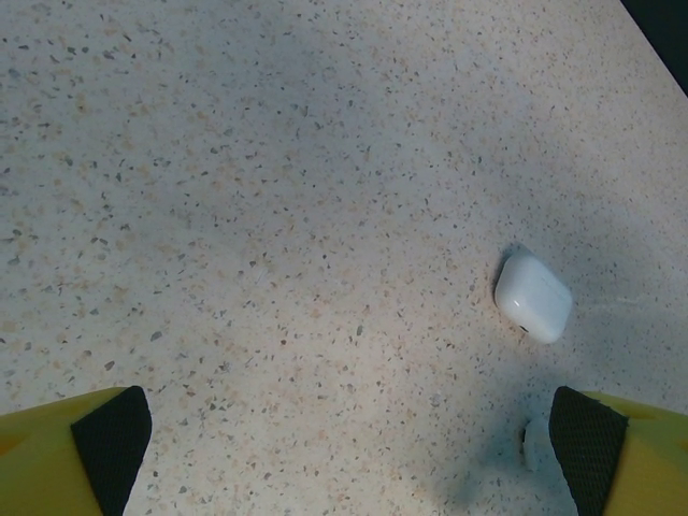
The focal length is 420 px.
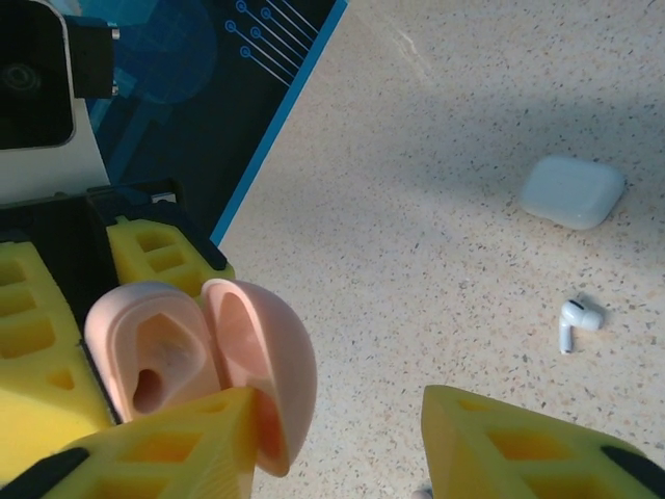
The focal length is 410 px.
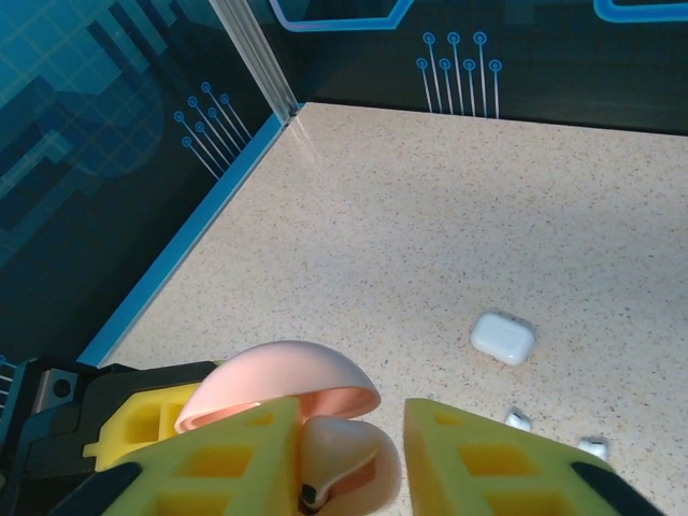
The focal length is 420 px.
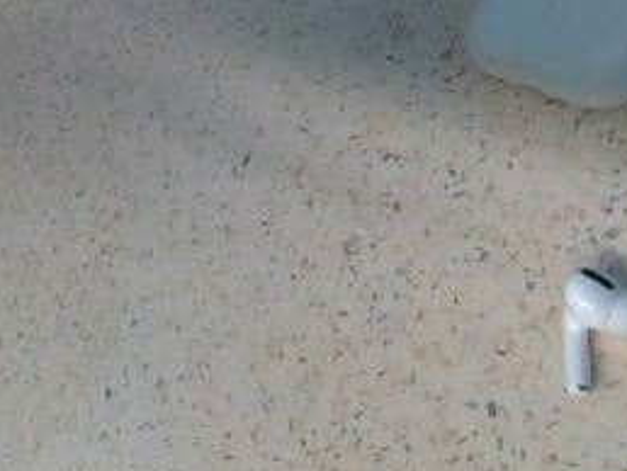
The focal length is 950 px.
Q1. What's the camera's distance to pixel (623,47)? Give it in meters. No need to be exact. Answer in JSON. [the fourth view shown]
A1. {"answer_m": 0.27}

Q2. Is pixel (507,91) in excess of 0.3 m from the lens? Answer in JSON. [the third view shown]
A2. {"answer": true}

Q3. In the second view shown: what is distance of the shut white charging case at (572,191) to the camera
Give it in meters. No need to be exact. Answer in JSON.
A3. {"answer_m": 0.26}

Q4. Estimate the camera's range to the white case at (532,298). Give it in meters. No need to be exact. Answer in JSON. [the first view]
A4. {"answer_m": 0.25}

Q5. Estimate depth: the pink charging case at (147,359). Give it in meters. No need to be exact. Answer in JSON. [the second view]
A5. {"answer_m": 0.08}

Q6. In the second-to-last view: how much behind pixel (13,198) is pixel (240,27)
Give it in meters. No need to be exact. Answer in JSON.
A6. {"answer_m": 0.18}

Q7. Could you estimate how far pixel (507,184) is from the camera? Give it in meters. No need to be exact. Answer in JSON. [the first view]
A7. {"answer_m": 0.28}

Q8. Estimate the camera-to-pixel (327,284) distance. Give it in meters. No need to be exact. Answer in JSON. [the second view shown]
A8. {"answer_m": 0.43}

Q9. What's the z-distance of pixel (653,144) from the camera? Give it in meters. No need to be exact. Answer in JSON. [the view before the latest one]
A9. {"answer_m": 0.52}

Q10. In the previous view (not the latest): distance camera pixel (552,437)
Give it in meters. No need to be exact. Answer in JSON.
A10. {"answer_m": 0.39}

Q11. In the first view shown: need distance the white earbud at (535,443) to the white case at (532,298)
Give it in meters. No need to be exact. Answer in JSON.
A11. {"answer_m": 0.10}

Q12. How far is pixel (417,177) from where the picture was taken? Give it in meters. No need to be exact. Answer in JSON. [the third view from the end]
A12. {"answer_m": 0.40}

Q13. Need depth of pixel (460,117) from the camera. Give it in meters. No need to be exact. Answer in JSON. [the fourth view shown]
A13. {"answer_m": 0.32}

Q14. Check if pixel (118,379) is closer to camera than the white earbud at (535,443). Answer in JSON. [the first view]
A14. {"answer": true}

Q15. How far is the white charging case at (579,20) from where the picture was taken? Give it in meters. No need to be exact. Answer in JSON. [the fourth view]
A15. {"answer_m": 0.28}

